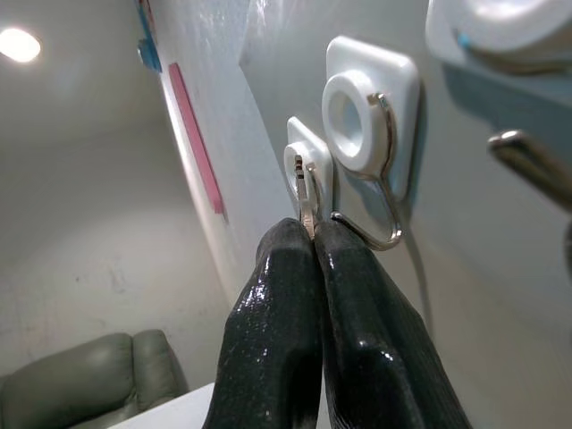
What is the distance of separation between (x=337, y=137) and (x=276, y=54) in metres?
0.071

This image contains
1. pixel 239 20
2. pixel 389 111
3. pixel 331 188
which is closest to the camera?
pixel 389 111

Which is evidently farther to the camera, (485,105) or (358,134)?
(358,134)

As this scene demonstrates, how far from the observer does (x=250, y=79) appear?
220 millimetres

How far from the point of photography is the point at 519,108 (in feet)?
0.208

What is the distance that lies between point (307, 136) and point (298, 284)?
9.6 centimetres

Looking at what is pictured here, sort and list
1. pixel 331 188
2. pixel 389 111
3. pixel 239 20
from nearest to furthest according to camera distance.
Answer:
pixel 389 111
pixel 331 188
pixel 239 20

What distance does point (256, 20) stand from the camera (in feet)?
0.600

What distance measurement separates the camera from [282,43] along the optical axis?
154 mm

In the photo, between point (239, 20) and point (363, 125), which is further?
point (239, 20)

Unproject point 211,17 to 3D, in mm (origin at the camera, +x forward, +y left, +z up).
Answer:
(288, 59, 156)

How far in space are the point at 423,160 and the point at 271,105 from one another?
121 mm

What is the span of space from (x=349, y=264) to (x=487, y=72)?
0.042 meters

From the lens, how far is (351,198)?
0.446 ft

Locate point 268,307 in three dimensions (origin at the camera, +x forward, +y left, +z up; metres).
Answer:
(0.062, 0.003, -0.016)

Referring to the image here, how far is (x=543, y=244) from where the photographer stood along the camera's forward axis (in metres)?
0.067

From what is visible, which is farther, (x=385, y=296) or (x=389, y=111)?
(x=389, y=111)

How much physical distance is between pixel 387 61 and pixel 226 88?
0.238 m

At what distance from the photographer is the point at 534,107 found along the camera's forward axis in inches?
2.41

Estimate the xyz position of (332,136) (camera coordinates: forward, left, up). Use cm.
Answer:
(12.0, -1.5, 2.5)

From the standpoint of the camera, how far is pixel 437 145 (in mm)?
86

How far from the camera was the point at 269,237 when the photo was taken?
0.288 feet
